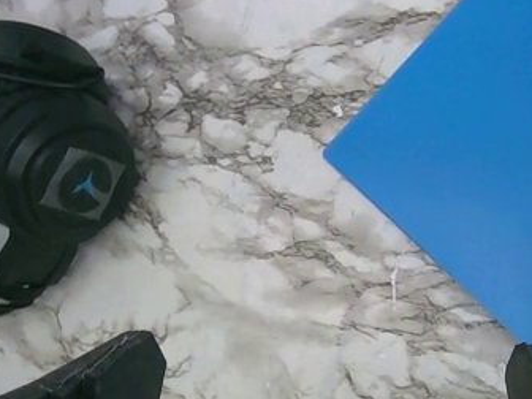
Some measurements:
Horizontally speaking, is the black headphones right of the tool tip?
Nope.
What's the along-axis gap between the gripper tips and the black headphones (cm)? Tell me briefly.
About 21 cm, forward only.
